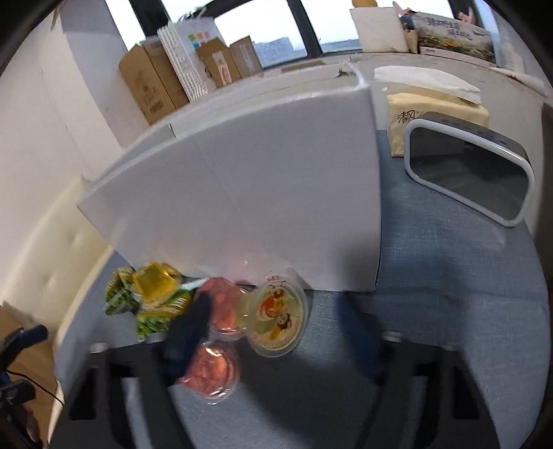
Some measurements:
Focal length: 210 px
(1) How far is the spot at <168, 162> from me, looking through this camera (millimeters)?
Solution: ~84 mm
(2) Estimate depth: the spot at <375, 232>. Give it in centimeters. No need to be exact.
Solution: ~9 cm
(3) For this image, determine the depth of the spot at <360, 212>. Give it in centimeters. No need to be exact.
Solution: ~8 cm
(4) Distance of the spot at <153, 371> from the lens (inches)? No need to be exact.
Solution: ~2 in
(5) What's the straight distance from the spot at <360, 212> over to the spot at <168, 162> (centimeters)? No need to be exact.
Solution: ~9 cm
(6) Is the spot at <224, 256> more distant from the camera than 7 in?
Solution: no
